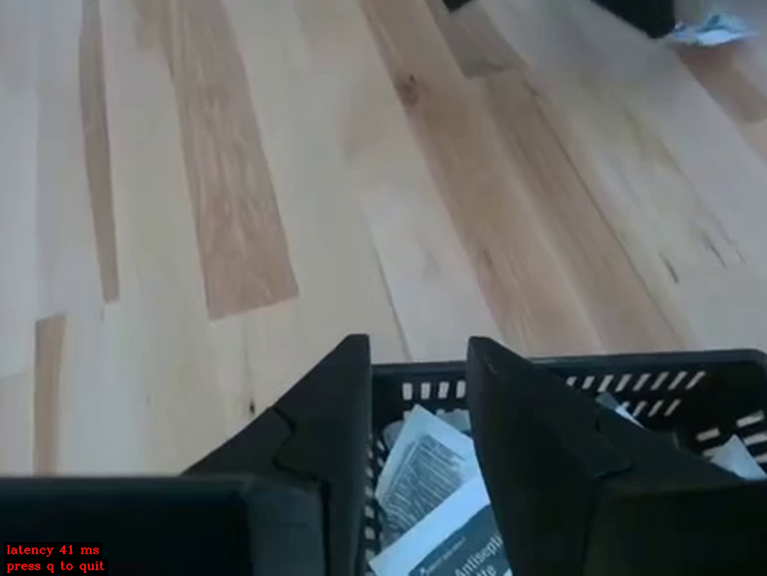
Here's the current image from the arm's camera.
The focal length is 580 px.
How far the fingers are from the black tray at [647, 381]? 13.9 cm.
